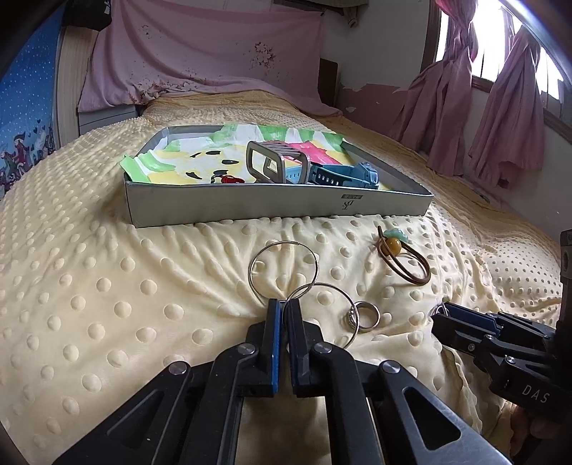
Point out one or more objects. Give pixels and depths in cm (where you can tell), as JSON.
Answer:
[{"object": "grey tray", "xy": [279, 207], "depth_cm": 17.0}, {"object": "grey band", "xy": [277, 161]}, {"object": "pink cloth", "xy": [200, 50]}, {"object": "amber bead", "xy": [393, 246], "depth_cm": 17.3}, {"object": "blue watch", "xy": [343, 175]}]

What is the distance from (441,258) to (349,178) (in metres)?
0.128

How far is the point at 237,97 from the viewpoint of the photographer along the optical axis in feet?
3.286

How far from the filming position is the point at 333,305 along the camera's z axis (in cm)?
13.0

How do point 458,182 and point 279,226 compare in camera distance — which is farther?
point 458,182

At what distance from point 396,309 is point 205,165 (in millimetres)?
253

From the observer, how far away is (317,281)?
5.58 inches

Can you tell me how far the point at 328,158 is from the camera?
36.9cm

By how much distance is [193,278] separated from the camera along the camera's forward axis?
0.123 meters

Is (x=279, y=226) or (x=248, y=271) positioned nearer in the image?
(x=248, y=271)

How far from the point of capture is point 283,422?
7.4 centimetres

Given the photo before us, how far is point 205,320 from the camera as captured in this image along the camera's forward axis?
107mm

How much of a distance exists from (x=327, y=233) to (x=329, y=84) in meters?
1.890

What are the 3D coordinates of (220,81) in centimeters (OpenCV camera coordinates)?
(-37.5, -101.4, 100.6)

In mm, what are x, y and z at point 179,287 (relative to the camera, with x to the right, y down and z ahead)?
(-60, 22, 116)

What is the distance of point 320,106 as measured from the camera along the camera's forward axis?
51.61 inches

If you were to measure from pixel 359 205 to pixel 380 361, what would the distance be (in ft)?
0.474

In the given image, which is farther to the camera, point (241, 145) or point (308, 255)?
point (241, 145)
